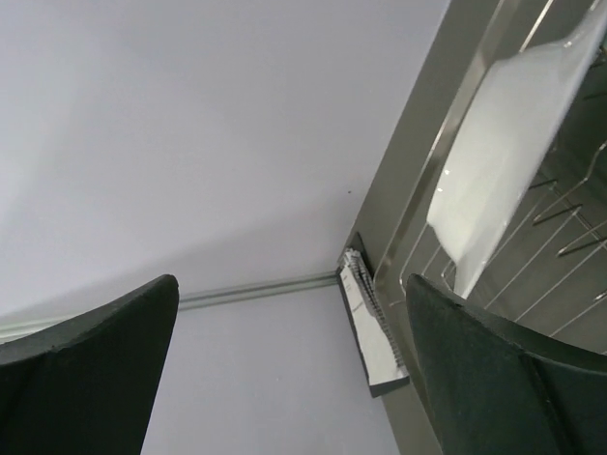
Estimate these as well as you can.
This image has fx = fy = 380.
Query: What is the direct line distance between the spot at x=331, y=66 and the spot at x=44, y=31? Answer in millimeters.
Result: 313 millimeters
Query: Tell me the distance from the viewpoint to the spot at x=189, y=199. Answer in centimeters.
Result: 63.5 centimeters
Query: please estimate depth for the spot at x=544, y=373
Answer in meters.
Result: 0.066 meters
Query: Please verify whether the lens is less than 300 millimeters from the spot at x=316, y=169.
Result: no
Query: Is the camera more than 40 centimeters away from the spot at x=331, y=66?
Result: yes
